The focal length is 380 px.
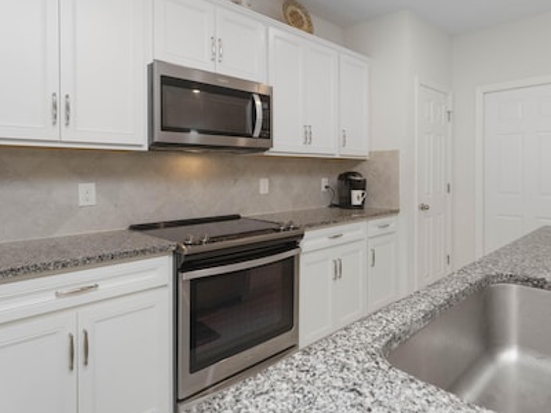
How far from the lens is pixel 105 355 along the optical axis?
5.71 feet

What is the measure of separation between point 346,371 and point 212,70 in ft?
6.80

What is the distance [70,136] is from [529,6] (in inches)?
137

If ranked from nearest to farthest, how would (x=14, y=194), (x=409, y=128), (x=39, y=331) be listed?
(x=39, y=331)
(x=14, y=194)
(x=409, y=128)

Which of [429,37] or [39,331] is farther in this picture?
[429,37]

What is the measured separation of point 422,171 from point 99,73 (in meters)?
2.57

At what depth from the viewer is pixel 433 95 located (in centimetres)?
338

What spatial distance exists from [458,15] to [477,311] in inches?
123

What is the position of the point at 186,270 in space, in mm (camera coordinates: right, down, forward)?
(-406, 301, 1913)

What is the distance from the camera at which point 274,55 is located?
8.53 feet

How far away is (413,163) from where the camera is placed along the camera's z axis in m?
3.15

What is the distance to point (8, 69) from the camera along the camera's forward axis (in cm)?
174

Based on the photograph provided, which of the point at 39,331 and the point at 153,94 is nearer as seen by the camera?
the point at 39,331

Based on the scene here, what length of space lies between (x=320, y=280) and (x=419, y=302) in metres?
1.70

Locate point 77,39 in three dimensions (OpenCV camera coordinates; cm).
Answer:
(-90, -79, 189)

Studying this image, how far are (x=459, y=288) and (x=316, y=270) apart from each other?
1606 mm

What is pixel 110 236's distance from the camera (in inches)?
85.3

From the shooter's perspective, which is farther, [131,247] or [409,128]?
[409,128]

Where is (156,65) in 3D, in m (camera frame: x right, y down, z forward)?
(-0.61, -0.75, 2.06)

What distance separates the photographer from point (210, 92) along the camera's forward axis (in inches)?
88.8

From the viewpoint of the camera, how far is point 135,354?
1.82 m

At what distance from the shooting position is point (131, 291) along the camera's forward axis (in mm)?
1790

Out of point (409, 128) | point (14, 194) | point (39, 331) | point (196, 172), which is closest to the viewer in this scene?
point (39, 331)
